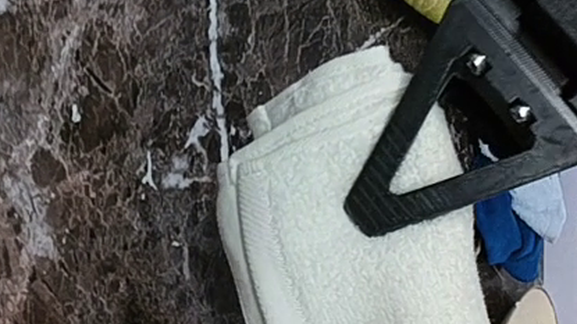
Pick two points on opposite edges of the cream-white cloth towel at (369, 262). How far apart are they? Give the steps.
True span ≈ 8.2 cm
Edge pixels: (241, 300), (473, 232)
Span in pixels = √((473 − 241)² + (300 − 232)²) = 242 px
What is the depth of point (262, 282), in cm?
14.9
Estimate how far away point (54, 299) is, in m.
0.175
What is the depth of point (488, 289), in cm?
43.1
